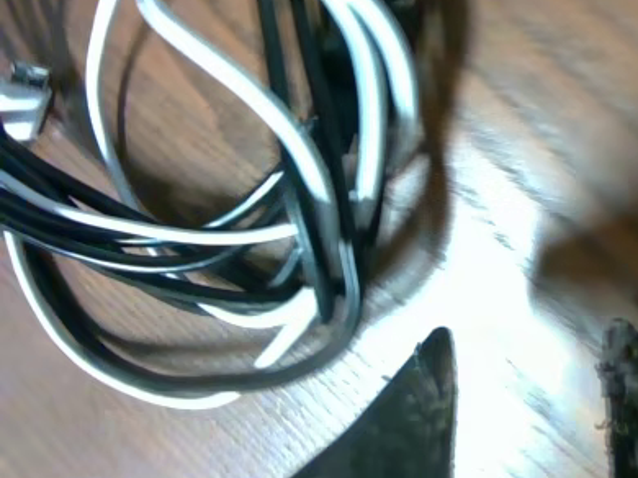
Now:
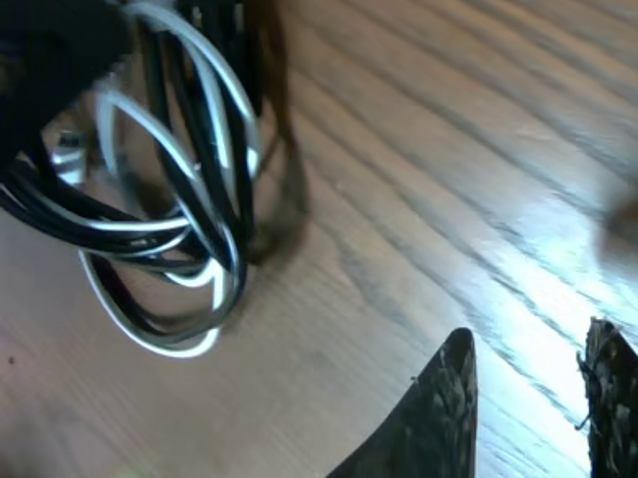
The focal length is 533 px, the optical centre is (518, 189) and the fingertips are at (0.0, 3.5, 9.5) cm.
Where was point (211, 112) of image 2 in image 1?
[359, 110]
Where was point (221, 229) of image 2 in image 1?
[345, 271]
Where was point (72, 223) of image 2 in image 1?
[32, 207]
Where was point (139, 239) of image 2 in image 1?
[142, 247]
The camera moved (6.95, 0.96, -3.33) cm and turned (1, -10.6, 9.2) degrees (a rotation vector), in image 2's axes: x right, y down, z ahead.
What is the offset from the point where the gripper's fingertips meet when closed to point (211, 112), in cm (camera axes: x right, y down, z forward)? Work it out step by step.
Same point in image 1: (359, 110)
Lens distortion: small
Without the rotation = (359, 110) rotated by (-1, 10.6, -9.2) degrees = (452, 140)
Shift in x = 452 - 211 = 241 px
Pixels from centre = 452 - 518 = -66 px
Depth = (focal length * move right - pixels from centre * move ahead) / shift = (533 * 6.95 - (-66) * (-3.33)) / 241 = (3704.35 - 219.78) / 241 = 3484.57 / 241 = 14.5 cm
Right of the camera = (x - centre x) * depth / focal length = (211 - 518) * 14.5 / 533 = -8.4 cm
Down from the camera = (y - centre y) * depth / focal length = (112 - 189) * 14.5 / 533 = -2.1 cm
From the fingertips = (right, down, depth) - fingertips = (-8.4, -2.1, 14.5) - (0.0, 3.5, 9.5) = (-8.4, -5.6, 5.0) cm
Between the fingers? no
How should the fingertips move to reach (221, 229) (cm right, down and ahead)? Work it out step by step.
Same point in image 1: (345, 271)
Lens distortion: small
Without the rotation = (345, 271) rotated by (-1, 10.6, -9.2) degrees = (463, 295)
Shift in x = 463 - 221 = 242 px
Pixels from centre = 463 - 518 = -55 px
Depth = (focal length * move right - pixels from centre * move ahead) / shift = (533 * 6.95 - (-55) * (-3.33)) / 242 = (3704.35 - 183.15) / 242 = 3521.2 / 242 = 14.6 cm
Right of the camera = (x - centre x) * depth / focal length = (221 - 518) * 14.6 / 533 = -8.1 cm
Down from the camera = (y - centre y) * depth / focal length = (229 - 189) * 14.6 / 533 = 1.1 cm
From the fingertips = (right, down, depth) - fingertips = (-8.1, 1.1, 14.6) - (0.0, 3.5, 9.5) = (-8.1, -2.4, 5.1) cm
Between the fingers? no
